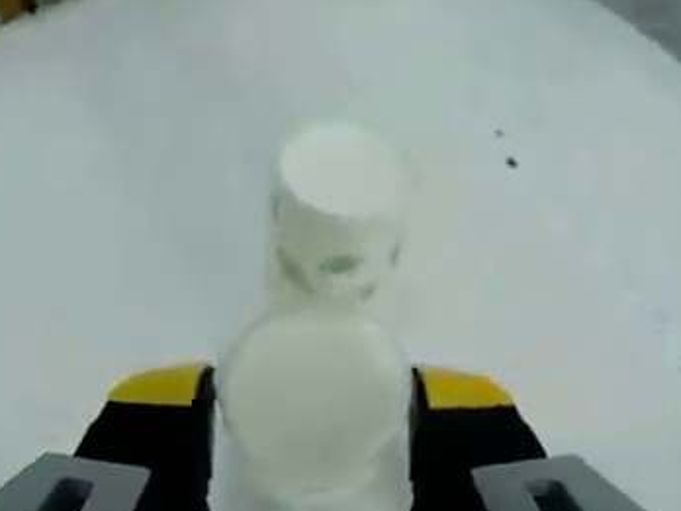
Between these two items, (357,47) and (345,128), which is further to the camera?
(357,47)

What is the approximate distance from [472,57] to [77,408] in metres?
0.442

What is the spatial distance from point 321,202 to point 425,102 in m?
0.221

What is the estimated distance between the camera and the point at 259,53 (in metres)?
0.344

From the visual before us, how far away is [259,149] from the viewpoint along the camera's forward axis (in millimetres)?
273

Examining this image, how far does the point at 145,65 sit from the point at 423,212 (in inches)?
10.95

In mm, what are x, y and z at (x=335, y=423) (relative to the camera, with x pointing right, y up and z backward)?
(-1, -46, -106)

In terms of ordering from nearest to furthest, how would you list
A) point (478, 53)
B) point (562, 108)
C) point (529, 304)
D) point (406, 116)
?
point (529, 304), point (406, 116), point (562, 108), point (478, 53)

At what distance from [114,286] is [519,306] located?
0.745 ft

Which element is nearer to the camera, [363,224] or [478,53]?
[363,224]

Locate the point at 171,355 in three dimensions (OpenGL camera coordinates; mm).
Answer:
(-81, -52, -190)

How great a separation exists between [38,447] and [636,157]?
50.1 centimetres

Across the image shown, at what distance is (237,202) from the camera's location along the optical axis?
0.246 m

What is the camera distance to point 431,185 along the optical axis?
10.68 inches

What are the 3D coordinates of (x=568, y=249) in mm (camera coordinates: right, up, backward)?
(154, -1, -252)

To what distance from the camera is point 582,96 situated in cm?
36.8

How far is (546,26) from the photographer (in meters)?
0.470

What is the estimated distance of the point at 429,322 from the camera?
0.709 feet

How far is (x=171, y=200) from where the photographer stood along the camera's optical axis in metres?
0.241

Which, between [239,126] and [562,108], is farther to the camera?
[562,108]

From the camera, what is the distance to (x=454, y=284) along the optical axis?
0.756ft

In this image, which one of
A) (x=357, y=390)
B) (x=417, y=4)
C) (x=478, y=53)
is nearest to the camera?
(x=357, y=390)

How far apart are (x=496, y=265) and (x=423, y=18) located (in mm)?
333
